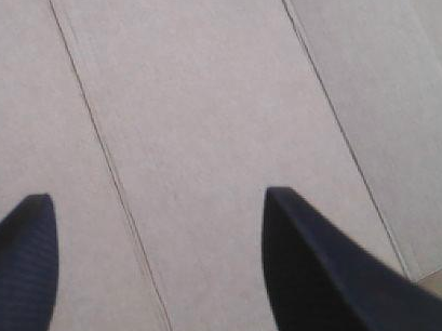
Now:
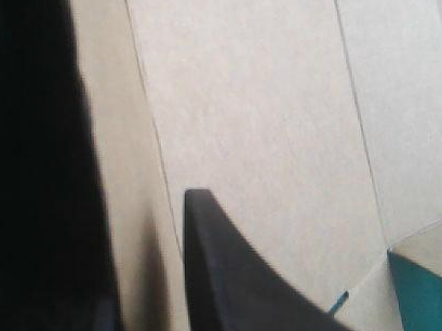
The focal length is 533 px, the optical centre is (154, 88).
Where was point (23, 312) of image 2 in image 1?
on the gripper
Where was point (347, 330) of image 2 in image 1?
on the gripper
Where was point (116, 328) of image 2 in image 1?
on the gripper
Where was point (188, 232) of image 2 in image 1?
on the gripper
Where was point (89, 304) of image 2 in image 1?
on the gripper
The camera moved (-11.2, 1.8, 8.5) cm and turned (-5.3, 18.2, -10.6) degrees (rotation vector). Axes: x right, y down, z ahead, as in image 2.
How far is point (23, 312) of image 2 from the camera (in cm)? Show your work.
Match in image 1: it moves with the camera, so can't triangulate
Estimated depth: about 7.3 cm
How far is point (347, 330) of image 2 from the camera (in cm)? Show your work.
Match in image 1: it moves with the camera, so can't triangulate
Estimated depth: about 6.7 cm
